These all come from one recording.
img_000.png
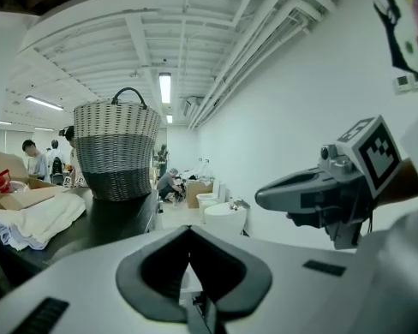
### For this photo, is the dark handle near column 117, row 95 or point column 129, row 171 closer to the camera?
The dark handle near column 117, row 95 is nearer.

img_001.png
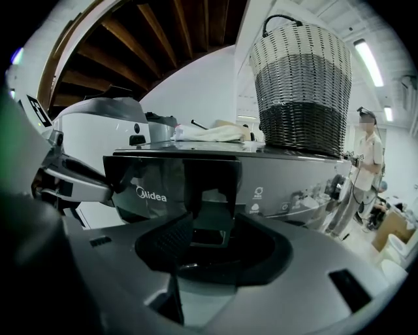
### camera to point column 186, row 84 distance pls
Roughly 1.24 meters.

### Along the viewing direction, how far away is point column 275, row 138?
0.28 meters or so.

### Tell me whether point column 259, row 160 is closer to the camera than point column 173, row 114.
Yep.

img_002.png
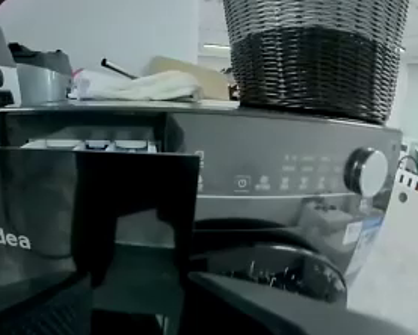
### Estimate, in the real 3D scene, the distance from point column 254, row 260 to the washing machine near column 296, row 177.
Estimated: 0.11 meters.

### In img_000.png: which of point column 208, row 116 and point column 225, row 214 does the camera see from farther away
Point column 208, row 116, by depth.

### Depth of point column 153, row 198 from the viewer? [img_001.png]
That's 0.11 meters.

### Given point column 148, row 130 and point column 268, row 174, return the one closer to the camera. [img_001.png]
Closer: point column 268, row 174

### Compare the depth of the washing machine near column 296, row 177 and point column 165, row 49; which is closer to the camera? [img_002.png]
The washing machine near column 296, row 177 is closer.

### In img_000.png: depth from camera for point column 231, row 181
Its depth is about 2.56 meters.

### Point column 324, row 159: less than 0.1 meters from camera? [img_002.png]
Nope.

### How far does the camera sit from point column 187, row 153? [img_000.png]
4.62 meters from the camera.

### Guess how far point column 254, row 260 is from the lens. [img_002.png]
Its depth is about 0.27 meters.

